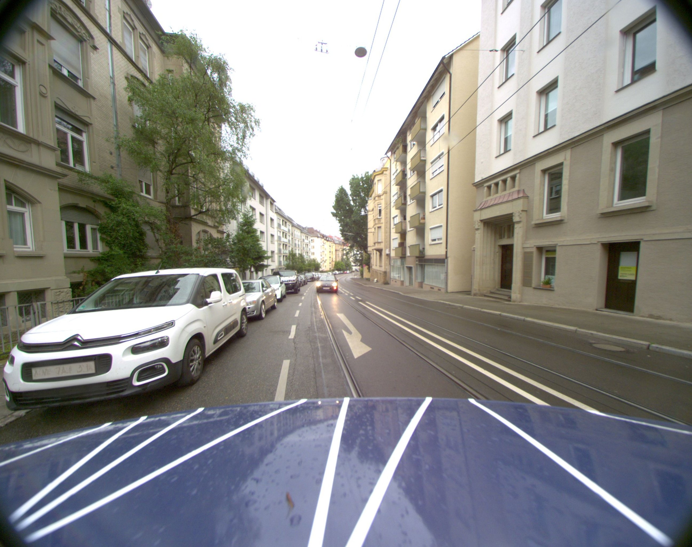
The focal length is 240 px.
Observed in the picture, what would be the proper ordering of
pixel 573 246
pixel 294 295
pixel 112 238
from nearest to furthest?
pixel 573 246, pixel 112 238, pixel 294 295

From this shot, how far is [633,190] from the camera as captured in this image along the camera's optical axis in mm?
8263

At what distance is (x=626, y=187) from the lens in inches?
320

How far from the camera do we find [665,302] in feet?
21.4

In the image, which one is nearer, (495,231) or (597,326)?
(597,326)

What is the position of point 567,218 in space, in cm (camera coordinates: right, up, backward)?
(817, 212, -902)

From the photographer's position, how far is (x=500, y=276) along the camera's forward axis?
43.4 ft

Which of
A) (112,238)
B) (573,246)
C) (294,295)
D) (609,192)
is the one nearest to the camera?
(609,192)

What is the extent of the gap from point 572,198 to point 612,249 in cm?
219

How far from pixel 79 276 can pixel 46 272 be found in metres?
2.63

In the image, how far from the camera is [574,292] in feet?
28.9

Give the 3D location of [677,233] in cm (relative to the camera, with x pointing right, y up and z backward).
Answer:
(866, 111, -636)

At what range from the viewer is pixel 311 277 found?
47.0 metres

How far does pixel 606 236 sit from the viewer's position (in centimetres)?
787

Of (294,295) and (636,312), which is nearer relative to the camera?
(636,312)

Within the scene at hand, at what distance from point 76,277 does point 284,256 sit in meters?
51.3

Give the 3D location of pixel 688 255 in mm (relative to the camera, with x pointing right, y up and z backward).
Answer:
(8623, 532, -6150)

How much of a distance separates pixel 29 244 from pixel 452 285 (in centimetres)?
1968

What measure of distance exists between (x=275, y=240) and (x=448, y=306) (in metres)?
38.7

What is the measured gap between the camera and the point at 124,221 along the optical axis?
965 cm

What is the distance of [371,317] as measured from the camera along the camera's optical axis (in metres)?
9.06

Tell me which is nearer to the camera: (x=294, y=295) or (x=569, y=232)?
(x=569, y=232)

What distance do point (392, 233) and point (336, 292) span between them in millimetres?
14615
